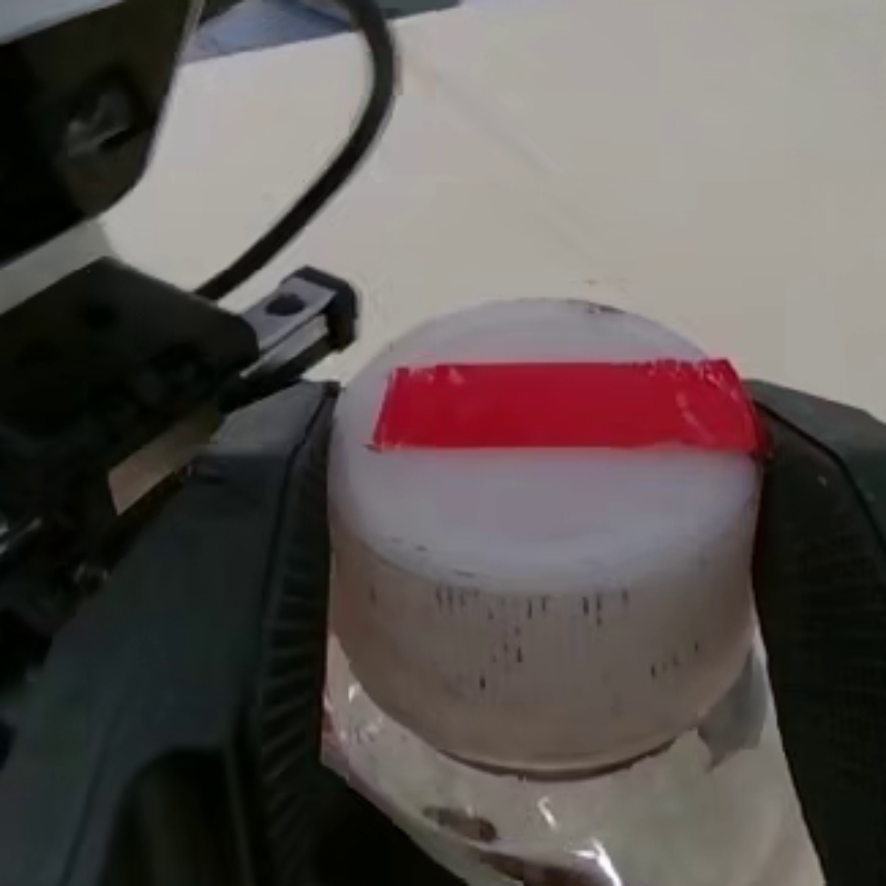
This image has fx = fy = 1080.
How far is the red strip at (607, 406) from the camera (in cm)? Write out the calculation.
Physical size ≈ 3.1 cm
Edge pixels: (383, 406), (753, 406)
Apparent size = 753 − 383 = 370 px
Distance = focal length × physical size ÷ apparent size = 1080 × 3.1 ÷ 370 = 9.0 cm
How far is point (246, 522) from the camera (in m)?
0.076
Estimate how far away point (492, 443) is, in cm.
9.0
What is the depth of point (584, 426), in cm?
9.0
